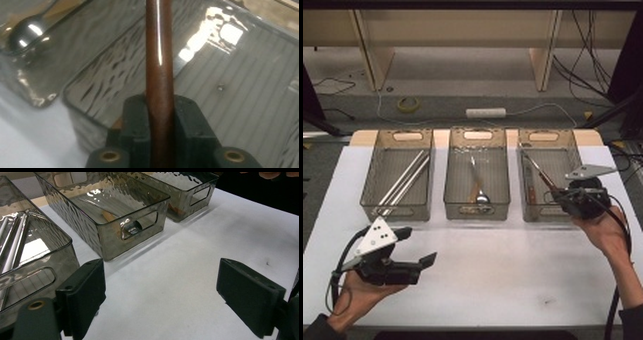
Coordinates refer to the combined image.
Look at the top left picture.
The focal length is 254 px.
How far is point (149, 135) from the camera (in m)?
0.077
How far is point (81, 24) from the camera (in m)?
0.194
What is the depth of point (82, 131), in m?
0.165
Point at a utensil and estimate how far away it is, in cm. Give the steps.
Position in the image: (160, 103)
Opposite edges: (145, 97), (174, 96)
Apparent span = sqrt((174 - 145)^2 + (97 - 96)^2) = 29 px
Real span: about 1.1 cm
Distance = focal length * real span / apparent span = 254 * 1.1 / 29 = 9.6 cm
